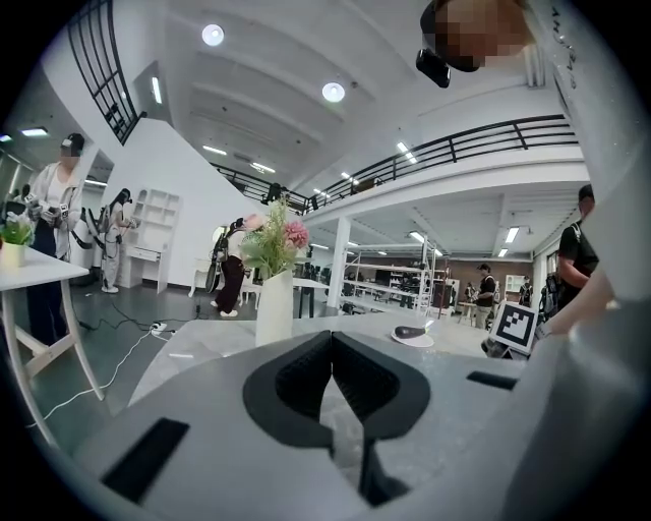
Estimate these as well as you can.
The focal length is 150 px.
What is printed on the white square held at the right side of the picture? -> A black-and-white fiducial marker
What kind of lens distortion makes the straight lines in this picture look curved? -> Fisheye (wide-angle) distortion
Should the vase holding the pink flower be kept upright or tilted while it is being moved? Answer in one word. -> Upright
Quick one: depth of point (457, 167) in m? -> I'd estimate 1.75 meters.
